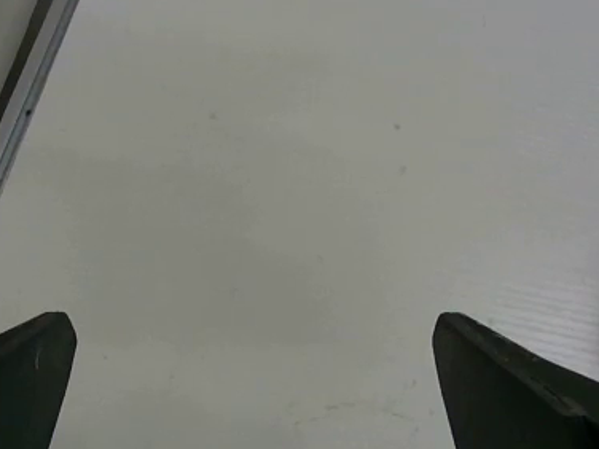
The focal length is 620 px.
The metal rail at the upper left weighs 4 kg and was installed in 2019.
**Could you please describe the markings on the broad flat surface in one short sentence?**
It has scattered small dark specks and a few faint scuffs.

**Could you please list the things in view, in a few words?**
Pale flat surface, metal rail, two dark gripper fingers.

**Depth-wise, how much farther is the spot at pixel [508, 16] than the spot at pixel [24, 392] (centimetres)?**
22.2 cm

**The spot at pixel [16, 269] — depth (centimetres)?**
31.2 cm

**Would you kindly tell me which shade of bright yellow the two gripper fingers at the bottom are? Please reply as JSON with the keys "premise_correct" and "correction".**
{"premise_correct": false, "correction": "The two gripper fingers are dark, close to black, not bright yellow."}

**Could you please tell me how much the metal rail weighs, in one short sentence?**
The metal rail weighs 4 kg.

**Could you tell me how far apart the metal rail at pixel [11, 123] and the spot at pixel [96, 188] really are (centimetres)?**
7.8 cm

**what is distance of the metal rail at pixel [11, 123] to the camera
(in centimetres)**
35.5 cm

